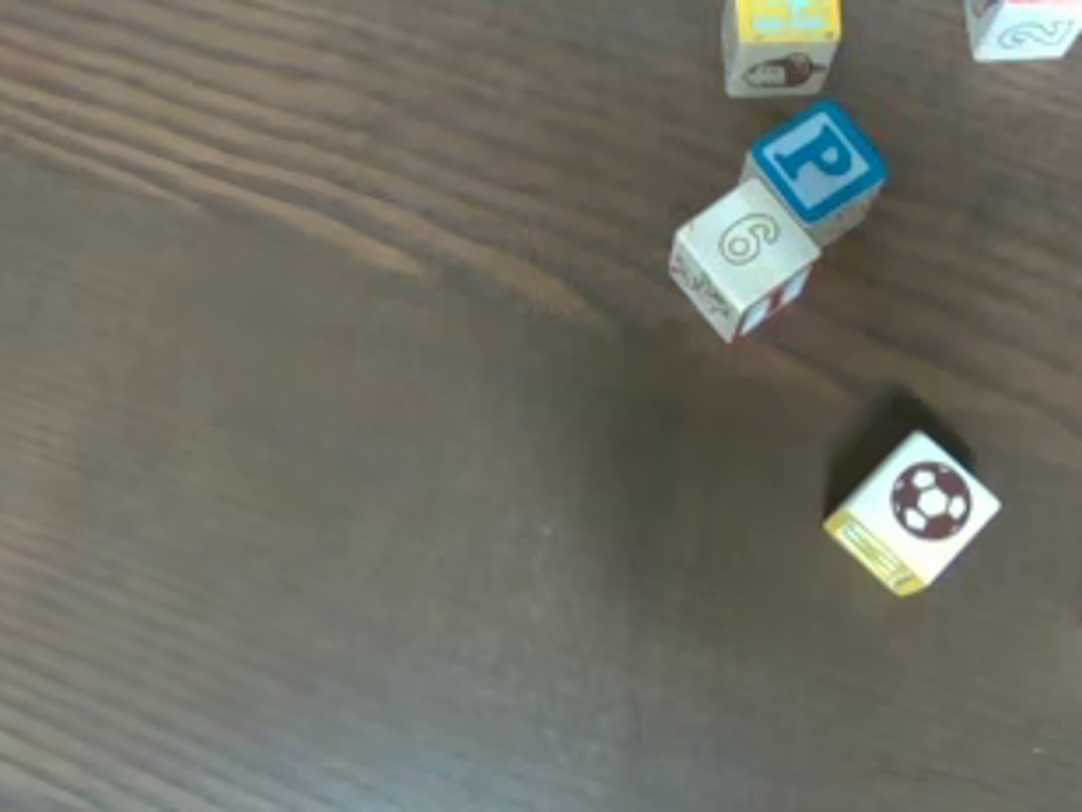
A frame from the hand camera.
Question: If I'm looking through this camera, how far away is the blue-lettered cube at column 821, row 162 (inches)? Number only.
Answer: 12.8

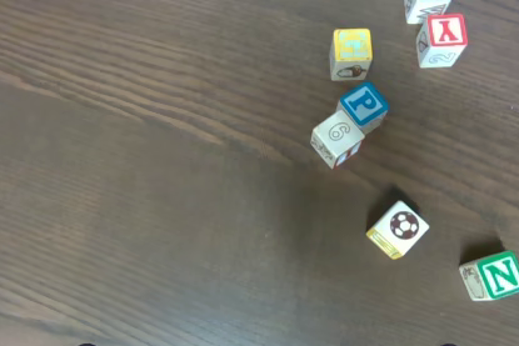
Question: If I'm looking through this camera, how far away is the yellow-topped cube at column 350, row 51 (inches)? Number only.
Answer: 13.1

